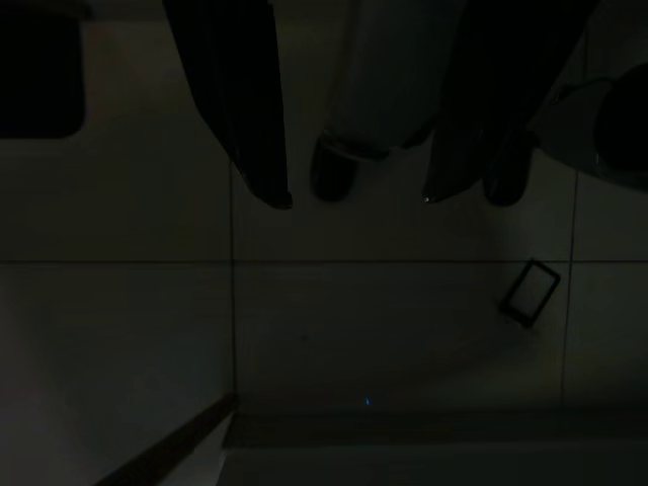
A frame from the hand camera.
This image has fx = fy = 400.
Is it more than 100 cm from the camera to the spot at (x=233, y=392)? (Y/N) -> N
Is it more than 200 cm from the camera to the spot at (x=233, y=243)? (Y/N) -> N
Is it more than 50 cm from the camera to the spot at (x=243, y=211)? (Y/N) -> Y
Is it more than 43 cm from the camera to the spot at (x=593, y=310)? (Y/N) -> Y
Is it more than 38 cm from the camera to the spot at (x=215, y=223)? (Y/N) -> Y
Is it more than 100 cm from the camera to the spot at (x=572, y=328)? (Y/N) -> N
